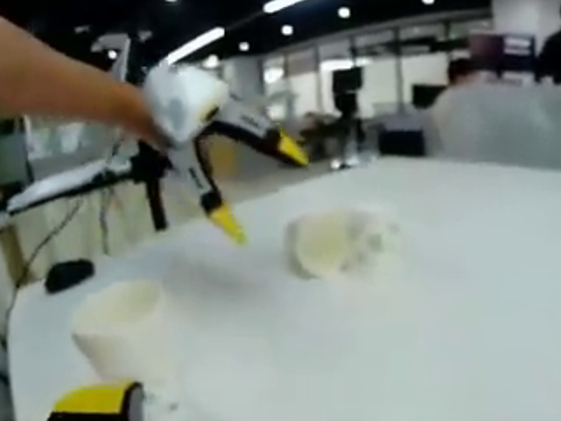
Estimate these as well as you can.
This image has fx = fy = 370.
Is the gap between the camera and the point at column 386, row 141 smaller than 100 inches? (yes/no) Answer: no
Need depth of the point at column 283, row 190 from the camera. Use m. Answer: 0.969 metres
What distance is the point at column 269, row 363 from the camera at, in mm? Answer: 302 millimetres
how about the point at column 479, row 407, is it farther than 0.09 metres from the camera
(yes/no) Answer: yes
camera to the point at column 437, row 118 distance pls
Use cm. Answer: 114.1 centimetres
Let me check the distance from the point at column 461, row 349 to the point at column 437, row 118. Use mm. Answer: 1043 millimetres
